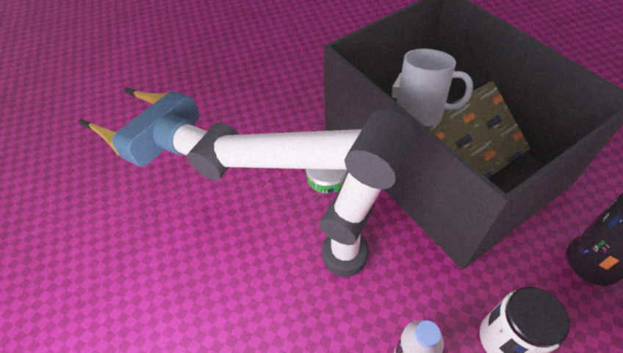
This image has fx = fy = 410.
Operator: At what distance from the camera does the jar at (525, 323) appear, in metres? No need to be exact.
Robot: 0.53 m
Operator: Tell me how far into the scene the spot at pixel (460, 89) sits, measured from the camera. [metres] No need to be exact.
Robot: 0.91 m
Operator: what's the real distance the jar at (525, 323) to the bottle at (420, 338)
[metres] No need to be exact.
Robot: 0.14 m
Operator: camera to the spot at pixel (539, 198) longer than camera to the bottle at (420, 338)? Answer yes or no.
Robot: yes
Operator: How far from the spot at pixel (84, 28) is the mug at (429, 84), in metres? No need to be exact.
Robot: 1.01 m
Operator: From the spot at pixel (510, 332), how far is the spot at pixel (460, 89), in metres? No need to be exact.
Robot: 0.55 m
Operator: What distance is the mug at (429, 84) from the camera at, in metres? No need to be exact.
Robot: 0.66 m
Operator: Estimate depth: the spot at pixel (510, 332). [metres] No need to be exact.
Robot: 0.54 m
